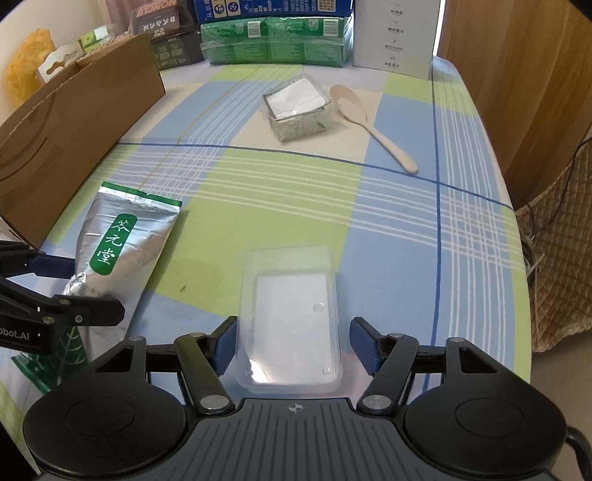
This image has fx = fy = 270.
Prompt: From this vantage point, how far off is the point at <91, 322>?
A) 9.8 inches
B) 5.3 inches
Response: B) 5.3 inches

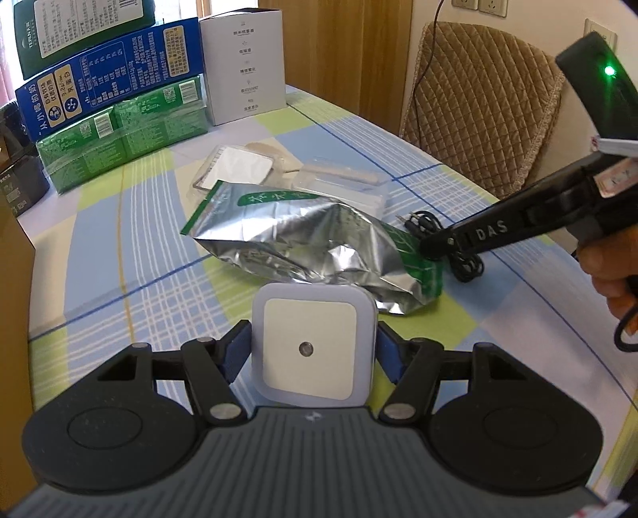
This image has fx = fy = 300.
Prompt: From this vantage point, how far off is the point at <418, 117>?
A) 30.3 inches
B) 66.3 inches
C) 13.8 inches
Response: A) 30.3 inches

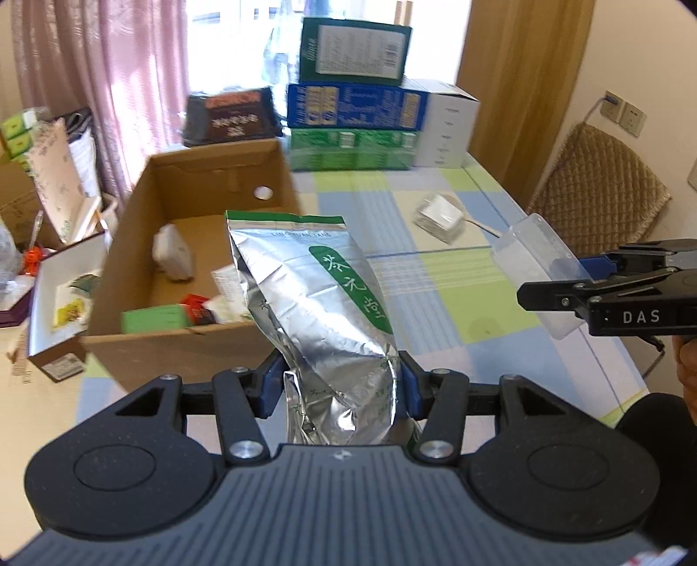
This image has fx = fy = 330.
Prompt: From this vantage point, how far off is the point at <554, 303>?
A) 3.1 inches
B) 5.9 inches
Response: B) 5.9 inches

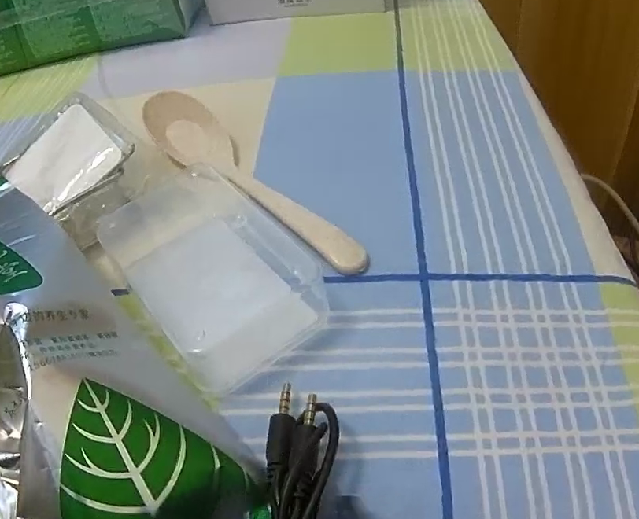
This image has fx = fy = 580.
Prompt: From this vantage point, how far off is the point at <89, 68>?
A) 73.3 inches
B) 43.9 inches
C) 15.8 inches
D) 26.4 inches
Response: C) 15.8 inches

